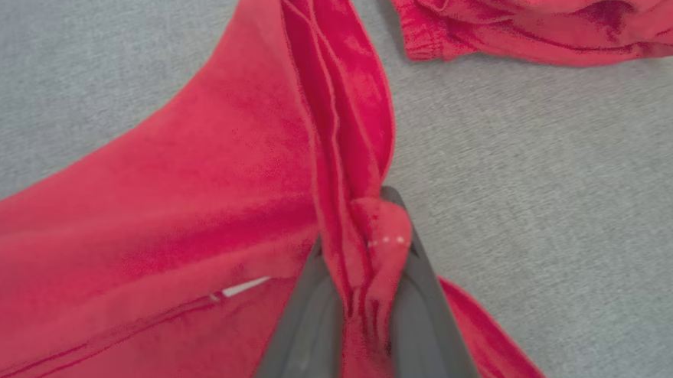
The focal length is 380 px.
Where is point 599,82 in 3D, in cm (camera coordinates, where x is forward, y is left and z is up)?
(18.1, -13.6, 5.6)

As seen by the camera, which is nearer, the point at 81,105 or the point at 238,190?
the point at 238,190

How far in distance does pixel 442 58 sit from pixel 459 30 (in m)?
0.018

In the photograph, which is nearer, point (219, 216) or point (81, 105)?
point (219, 216)

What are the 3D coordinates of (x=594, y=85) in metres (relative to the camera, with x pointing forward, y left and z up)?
(0.180, -0.133, 0.054)

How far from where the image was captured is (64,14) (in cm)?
20.0

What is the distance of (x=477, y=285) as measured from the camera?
0.153 metres

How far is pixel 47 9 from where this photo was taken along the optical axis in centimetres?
20.2

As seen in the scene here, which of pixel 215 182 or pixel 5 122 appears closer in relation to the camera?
pixel 215 182

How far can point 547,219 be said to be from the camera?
0.524 ft

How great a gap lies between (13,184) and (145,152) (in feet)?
0.207

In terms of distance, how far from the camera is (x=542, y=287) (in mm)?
152

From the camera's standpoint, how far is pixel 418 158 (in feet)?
0.548

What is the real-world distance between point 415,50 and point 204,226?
114 mm

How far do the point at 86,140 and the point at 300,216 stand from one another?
0.349ft

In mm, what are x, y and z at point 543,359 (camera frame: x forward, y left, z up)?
(146, -85, -70)

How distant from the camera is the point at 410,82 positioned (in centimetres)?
17.9

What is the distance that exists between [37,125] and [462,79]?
194mm

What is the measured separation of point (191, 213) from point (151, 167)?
0.028 m

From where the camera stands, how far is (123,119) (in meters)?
0.176

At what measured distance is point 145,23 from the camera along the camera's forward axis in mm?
195
